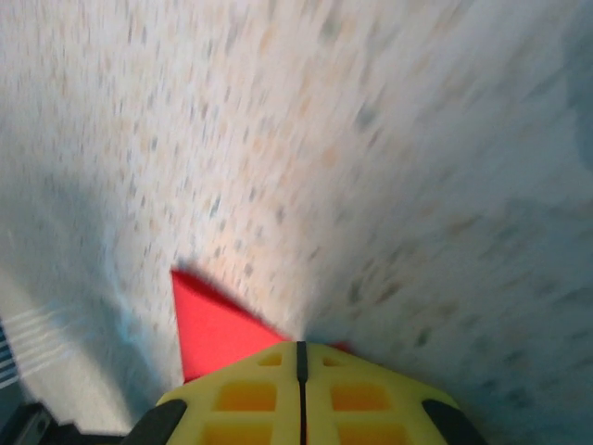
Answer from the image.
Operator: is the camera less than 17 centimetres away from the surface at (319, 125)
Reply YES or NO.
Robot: YES
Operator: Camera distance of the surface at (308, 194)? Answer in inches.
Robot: Around 3.1 inches
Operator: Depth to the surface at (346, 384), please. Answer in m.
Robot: Around 0.070 metres
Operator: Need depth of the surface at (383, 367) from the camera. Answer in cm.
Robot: Around 7.4 centimetres
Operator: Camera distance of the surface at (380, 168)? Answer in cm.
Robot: Around 6.7 centimetres
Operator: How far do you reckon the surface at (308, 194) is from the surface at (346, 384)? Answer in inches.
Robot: Around 1.6 inches
